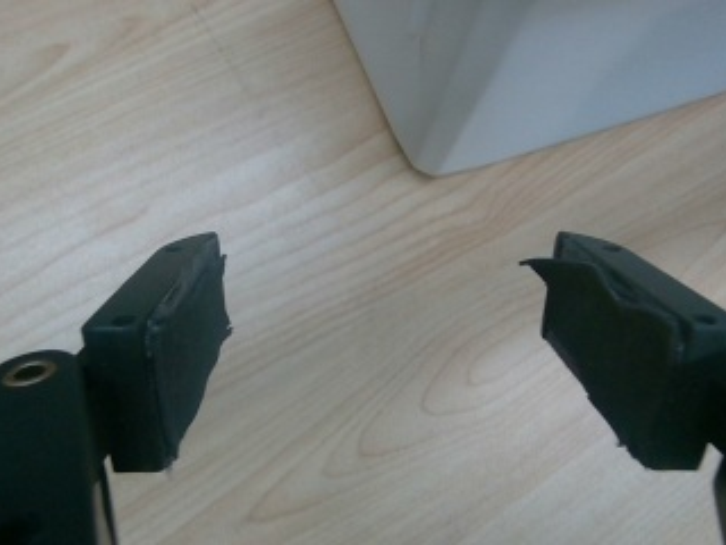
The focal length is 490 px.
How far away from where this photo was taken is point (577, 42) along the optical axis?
0.15m

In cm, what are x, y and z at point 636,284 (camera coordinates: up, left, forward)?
(-0.2, -4.6, 8.3)

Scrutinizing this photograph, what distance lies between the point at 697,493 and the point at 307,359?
16.3 cm

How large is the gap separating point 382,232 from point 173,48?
13.7 centimetres

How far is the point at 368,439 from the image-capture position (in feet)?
0.62

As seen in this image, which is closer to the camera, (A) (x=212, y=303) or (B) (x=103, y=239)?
(A) (x=212, y=303)

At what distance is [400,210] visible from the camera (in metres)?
0.22

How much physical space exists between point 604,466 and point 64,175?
25.5cm

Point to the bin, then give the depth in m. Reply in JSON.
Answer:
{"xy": [595, 69], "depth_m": 0.176}

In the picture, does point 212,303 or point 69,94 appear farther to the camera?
point 69,94

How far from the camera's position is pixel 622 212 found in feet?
0.76

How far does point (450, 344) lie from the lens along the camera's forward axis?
0.20 m

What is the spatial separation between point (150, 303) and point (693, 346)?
8.1 centimetres

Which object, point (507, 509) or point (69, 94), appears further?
point (69, 94)

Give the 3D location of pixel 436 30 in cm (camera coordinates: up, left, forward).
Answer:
(7.8, -2.4, 15.9)

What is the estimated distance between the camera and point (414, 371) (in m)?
0.20

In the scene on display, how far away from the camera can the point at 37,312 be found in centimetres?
19.0

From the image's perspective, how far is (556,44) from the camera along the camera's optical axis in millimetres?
151
